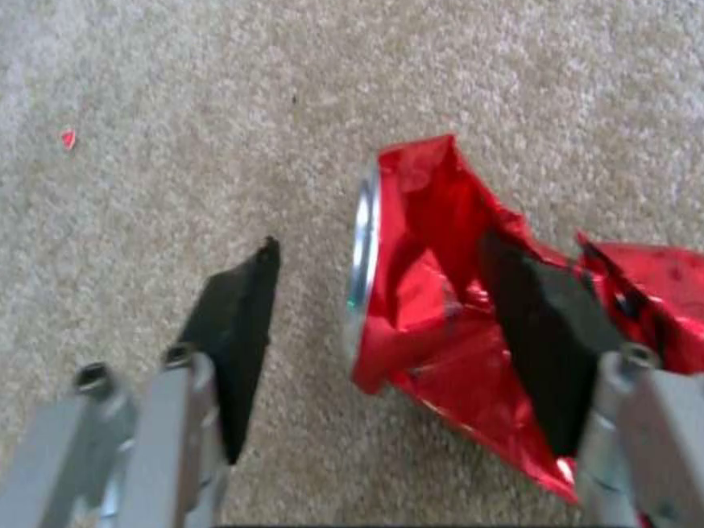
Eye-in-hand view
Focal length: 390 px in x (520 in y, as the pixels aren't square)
What is the distance between the camera and point (x=464, y=440)? Use mm.
Answer: 135 millimeters.
Guess how far the carpet located at (x=200, y=103) is from the lens. Use mm.
Answer: 191 millimeters.
Answer this for the image: point (x=180, y=171) closer to the camera than point (x=546, y=492)?
Answer: No.
How far does the camera sit from point (x=326, y=249)? Use mm.
Answer: 161 millimeters.
What distance separates point (x=283, y=166) from the camera? Use mm.
Answer: 174 millimeters.
How far apart, point to point, are point (x=326, y=249) and the carpet located at (x=200, y=103)? Use mm.
Answer: 89 millimeters.
